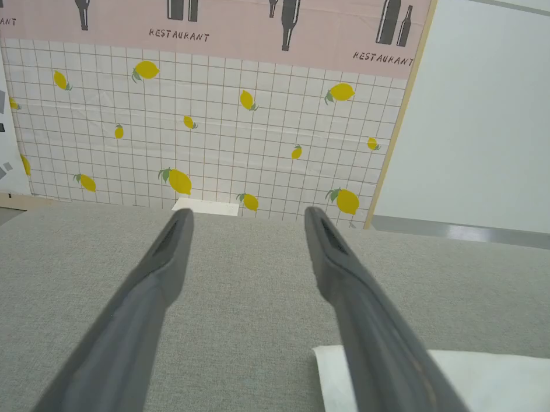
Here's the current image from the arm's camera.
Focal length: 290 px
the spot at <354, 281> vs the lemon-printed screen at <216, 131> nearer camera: The spot at <354, 281>.
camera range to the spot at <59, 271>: 31.9 cm.
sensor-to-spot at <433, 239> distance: 54.4 cm.
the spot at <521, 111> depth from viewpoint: 111.3 cm.
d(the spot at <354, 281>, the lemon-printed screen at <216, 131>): 89.3 cm.
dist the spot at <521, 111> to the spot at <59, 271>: 146.3 cm.
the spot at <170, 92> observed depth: 85.6 cm.
